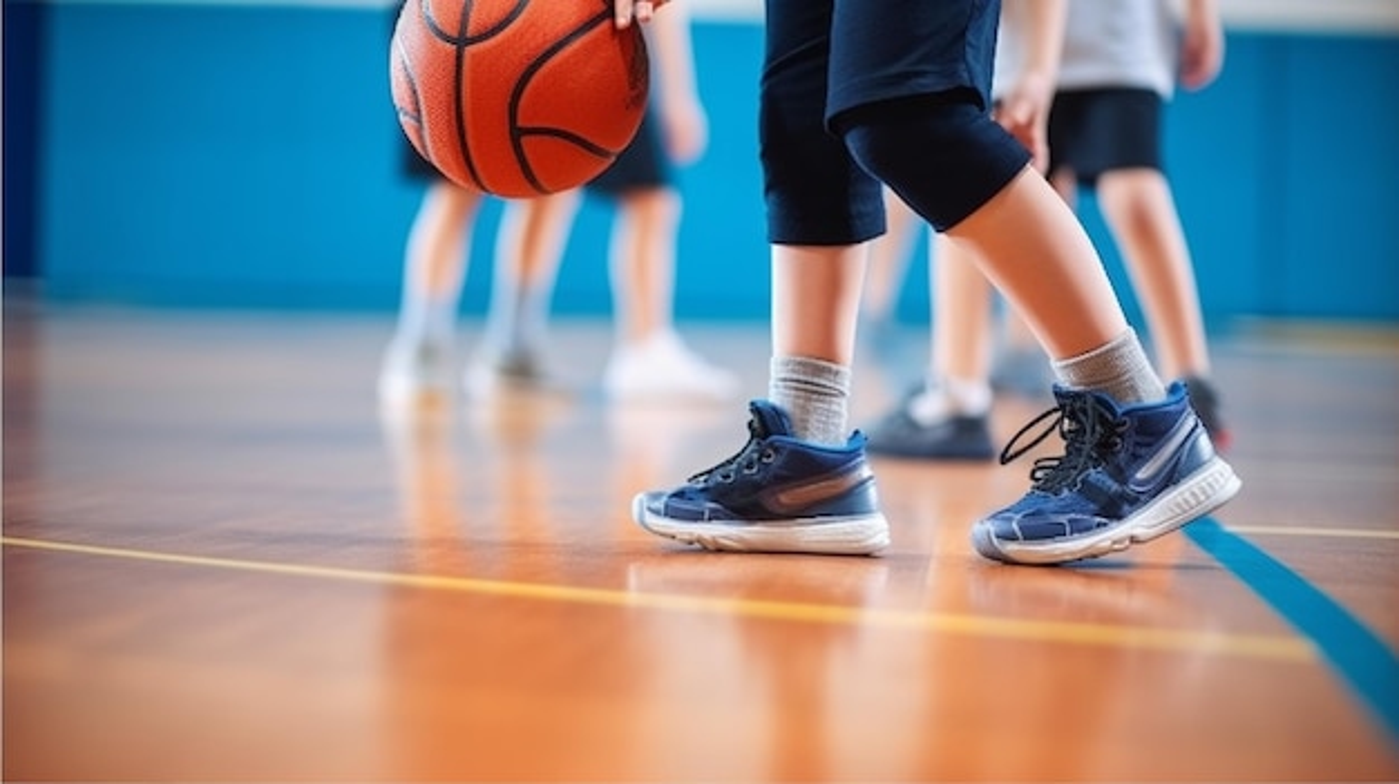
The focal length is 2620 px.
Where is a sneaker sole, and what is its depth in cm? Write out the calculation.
Pixel: (1127, 530)
Edge pixels: (982, 555), (1241, 485)
Apparent size = √((1241 - 982)² + (555 - 485)²) = 268 px
Actual size ≈ 22.6 cm
Distance from the camera = focal length · actual size / apparent size = 2620 · 22.6 / 268 = 220.9 cm
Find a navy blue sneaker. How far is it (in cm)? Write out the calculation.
Pixel: (1109, 481)
Edge pixels: (973, 537), (1207, 438)
Apparent size = √((1207 - 973)² + (537 - 438)²) = 254 px
Actual size ≈ 21.4 cm
Distance from the camera = focal length · actual size / apparent size = 2620 · 21.4 / 254 = 220.7 cm
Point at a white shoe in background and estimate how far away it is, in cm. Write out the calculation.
Pixel: (664, 374)
Edge pixels: (608, 367), (738, 383)
Apparent size = √((738 - 608)² + (383 - 367)²) = 131 px
Actual size ≈ 20.9 cm
Distance from the camera = focal length · actual size / apparent size = 2620 · 20.9 / 131 = 418.0 cm
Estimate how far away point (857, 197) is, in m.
2.282
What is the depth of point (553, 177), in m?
2.303
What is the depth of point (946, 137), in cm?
211.5
